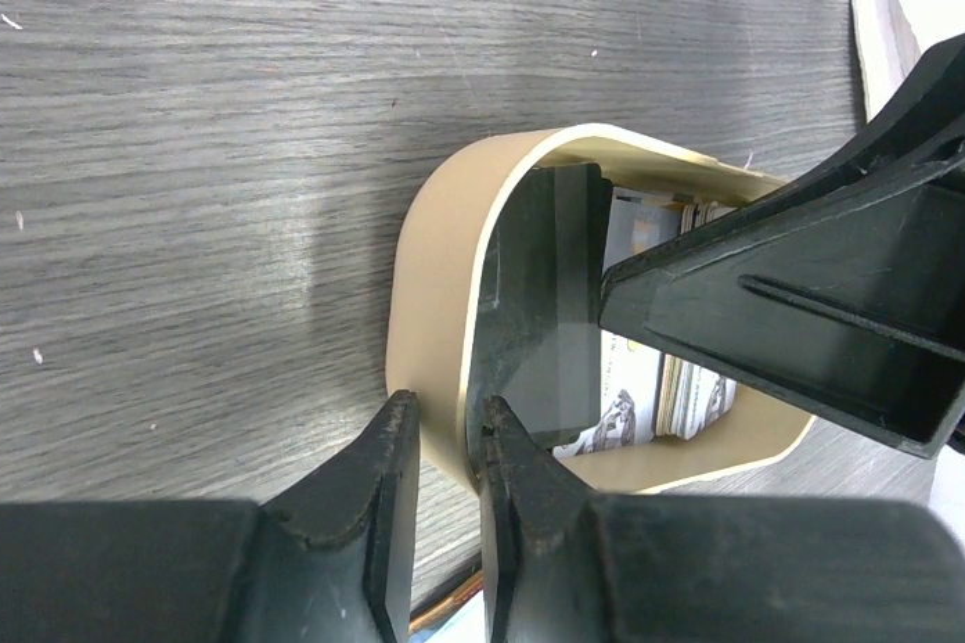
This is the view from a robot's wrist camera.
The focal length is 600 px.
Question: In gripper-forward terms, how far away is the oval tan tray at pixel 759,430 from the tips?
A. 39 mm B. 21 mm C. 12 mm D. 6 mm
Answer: A. 39 mm

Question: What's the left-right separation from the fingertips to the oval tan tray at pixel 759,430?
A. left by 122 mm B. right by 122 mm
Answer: B. right by 122 mm

